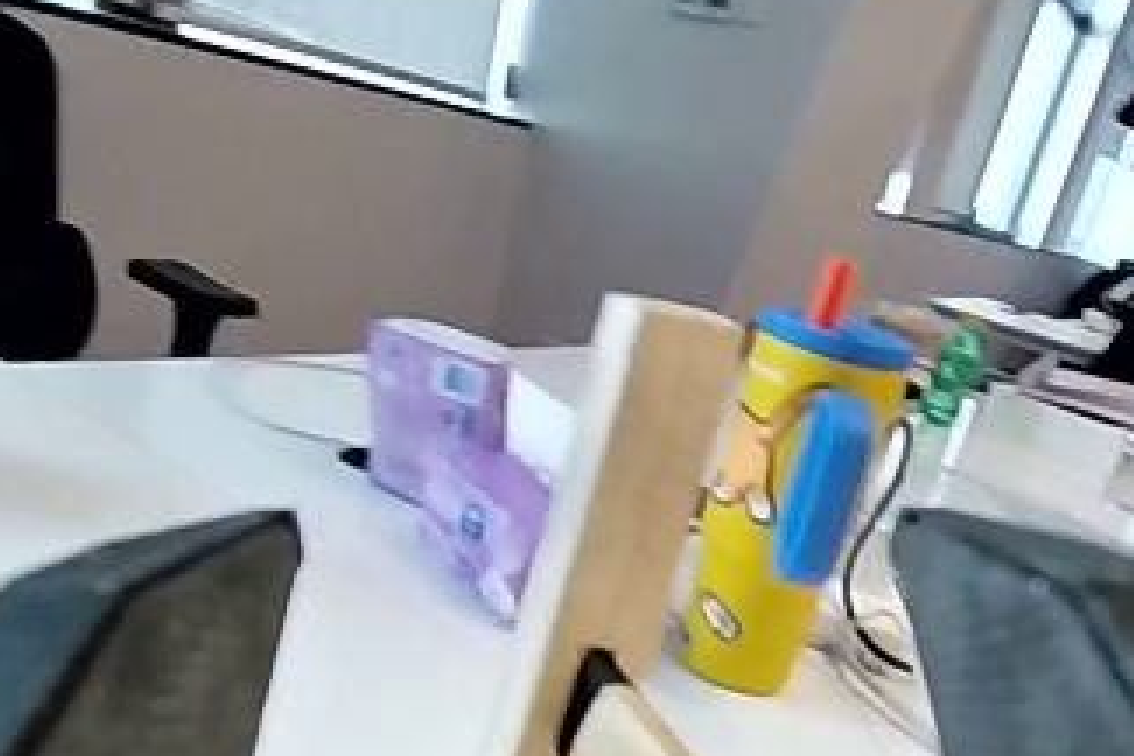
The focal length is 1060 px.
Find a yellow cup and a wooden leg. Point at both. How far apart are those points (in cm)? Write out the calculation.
Yellow cup: pixel (824, 386), depth ≈ 52.7 cm
Wooden leg: pixel (663, 376), depth ≈ 21.5 cm
Offset in the image plane ≈ 11.2 cm
Depth offset = 52.7 − 21.5 = 31.2 cm
Straight-line distance = √(offset in the image plane² + depth offset²) = √(11.2² + 31.2²) = 33.1 cm
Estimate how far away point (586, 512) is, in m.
0.221
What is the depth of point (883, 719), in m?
0.603
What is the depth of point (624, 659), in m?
0.240
